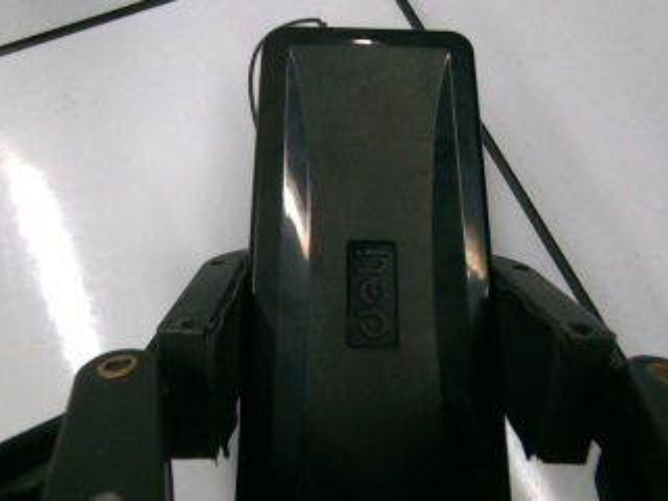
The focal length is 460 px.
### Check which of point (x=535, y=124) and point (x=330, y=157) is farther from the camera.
Point (x=535, y=124).

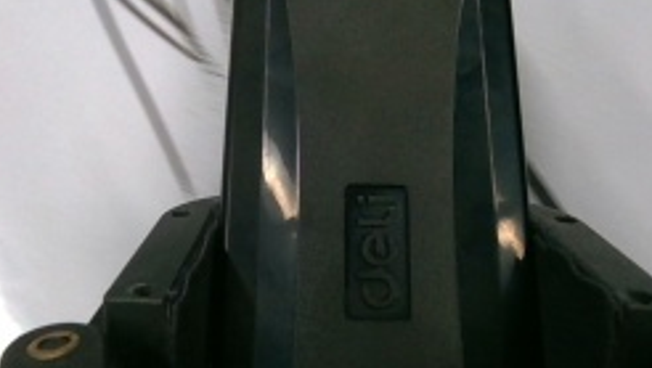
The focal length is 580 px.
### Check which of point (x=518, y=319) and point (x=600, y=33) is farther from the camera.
Point (x=600, y=33).

